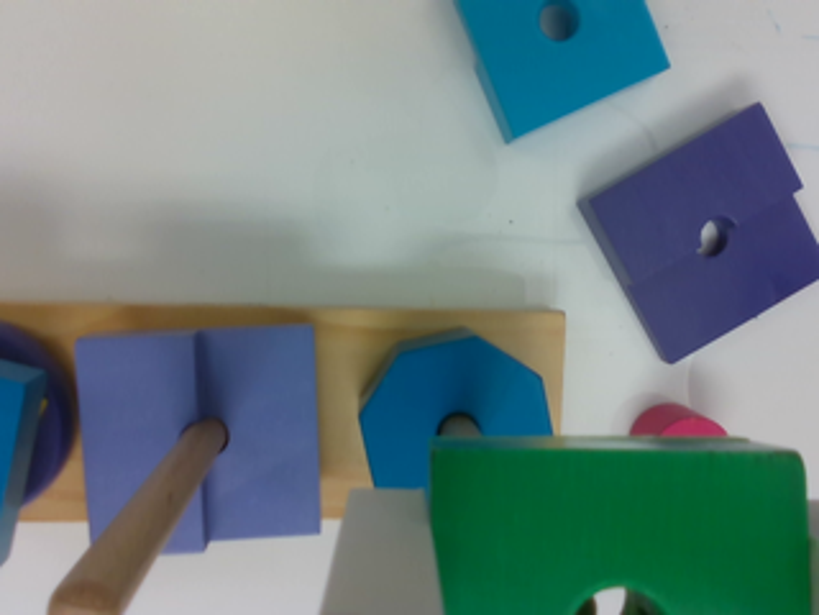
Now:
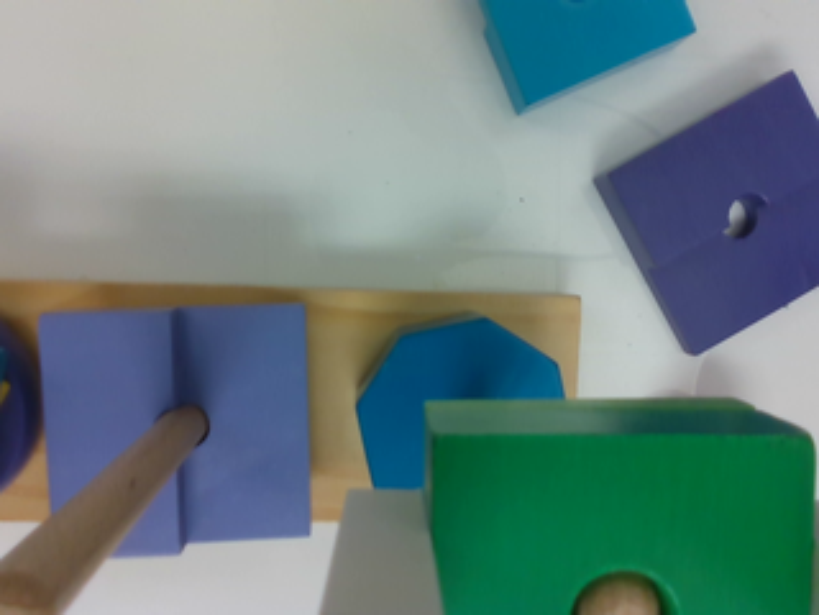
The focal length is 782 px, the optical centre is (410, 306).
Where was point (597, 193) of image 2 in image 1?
[580, 214]
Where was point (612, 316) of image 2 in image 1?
[595, 328]
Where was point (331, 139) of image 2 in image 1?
[335, 168]
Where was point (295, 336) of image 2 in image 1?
[305, 355]
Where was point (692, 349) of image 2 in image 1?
[668, 358]
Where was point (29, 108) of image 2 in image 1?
[57, 143]
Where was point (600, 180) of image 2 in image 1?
[582, 204]
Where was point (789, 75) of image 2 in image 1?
[756, 106]
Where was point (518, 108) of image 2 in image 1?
[506, 139]
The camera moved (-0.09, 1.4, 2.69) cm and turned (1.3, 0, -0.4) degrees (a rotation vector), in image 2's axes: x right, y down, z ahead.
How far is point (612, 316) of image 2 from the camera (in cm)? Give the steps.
In image 1: (595, 328)
Lens distortion: small
Corrected for the turn = (595, 328) rotated by (-1.3, 0, 0.4) degrees = (595, 347)
Parallax in y = 347 - 316 = 31 px
Pixels from centre = 347 - 306 = 41 px
Depth = (focal length * move down - pixels from centre * move ahead) / parallax = (782 * 1.4 - 41 * 2.69) / 31 = (1094.8 - 110.29) / 31 = 984.51 / 31 = 31.8 cm
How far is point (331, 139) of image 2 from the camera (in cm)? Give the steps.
In image 1: (335, 168)
Lens distortion: small
Corrected for the turn = (335, 168) rotated by (-1.3, 0, 0.4) degrees = (336, 186)
Parallax in y = 186 - 139 = 47 px
Pixels from centre = 186 - 306 = -120 px
Depth = (focal length * move down - pixels from centre * move ahead) / parallax = (782 * 1.4 - (-120) * 2.69) / 47 = (1094.8 - (-322.8)) / 47 = 1417.6 / 47 = 30.2 cm
